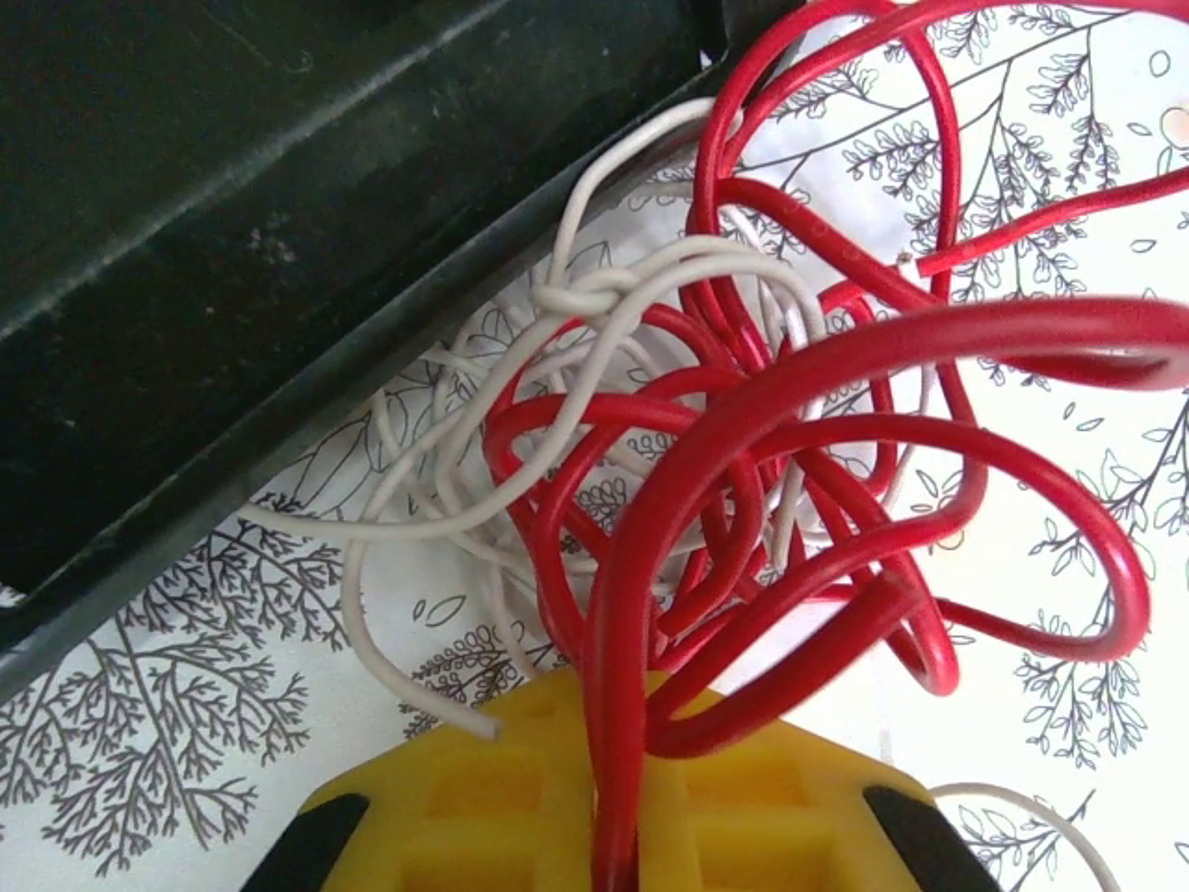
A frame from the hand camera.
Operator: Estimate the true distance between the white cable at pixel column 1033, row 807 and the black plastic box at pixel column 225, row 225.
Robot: A string stretched from the white cable at pixel column 1033, row 807 to the black plastic box at pixel column 225, row 225 would measure 13.1 centimeters.
